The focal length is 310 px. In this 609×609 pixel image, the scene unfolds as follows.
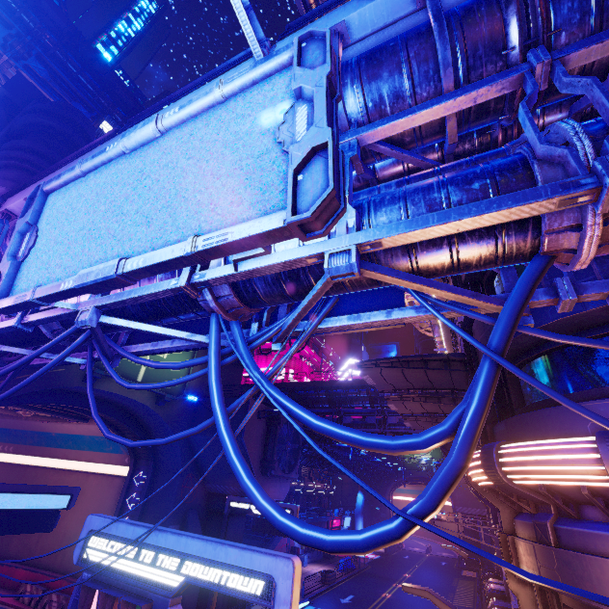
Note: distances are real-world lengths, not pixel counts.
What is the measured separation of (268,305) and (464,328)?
7.76 meters

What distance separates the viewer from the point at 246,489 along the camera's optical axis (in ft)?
12.3

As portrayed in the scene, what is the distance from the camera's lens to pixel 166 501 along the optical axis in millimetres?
21067

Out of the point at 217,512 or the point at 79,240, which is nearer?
the point at 79,240

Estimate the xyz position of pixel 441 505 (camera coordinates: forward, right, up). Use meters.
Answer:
(2.92, 1.30, -1.90)

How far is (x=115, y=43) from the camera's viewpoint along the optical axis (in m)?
72.6

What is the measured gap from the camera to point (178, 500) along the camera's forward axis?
834 inches

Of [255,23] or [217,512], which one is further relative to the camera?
[217,512]

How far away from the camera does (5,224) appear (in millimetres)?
7993

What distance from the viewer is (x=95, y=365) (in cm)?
1701

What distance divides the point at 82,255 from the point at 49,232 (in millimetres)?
1757

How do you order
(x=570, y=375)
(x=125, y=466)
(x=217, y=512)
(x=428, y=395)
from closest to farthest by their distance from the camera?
(x=570, y=375), (x=428, y=395), (x=217, y=512), (x=125, y=466)

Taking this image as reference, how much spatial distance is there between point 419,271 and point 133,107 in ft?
154

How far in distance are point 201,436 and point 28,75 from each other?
37310 millimetres

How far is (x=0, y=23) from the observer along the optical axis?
1103 inches

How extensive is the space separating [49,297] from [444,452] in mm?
33947

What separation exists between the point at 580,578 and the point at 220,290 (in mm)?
7702

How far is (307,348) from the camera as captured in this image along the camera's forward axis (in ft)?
200

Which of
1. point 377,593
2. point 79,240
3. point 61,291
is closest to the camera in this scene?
point 61,291

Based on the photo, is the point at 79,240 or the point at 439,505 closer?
the point at 439,505

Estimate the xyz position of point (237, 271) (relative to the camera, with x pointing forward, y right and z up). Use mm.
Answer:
(4322, -942, 467)

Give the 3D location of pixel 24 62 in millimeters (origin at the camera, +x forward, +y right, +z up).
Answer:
(29311, -26656, 23070)

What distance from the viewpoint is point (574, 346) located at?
6.73m
